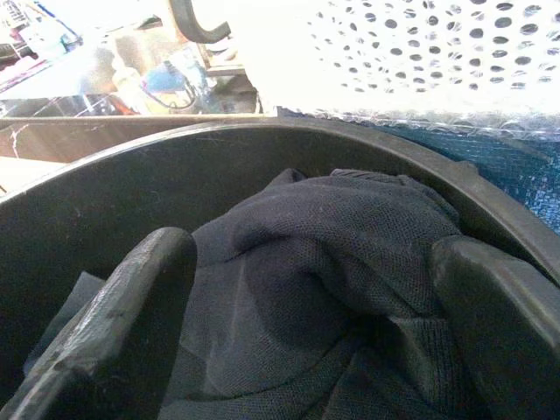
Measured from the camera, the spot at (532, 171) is 0.16 metres away.
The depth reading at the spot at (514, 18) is 0.12 metres.
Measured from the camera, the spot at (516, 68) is 0.13 metres away.
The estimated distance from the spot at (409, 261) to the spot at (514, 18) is 0.09 metres.
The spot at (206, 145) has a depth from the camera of 0.22 metres.
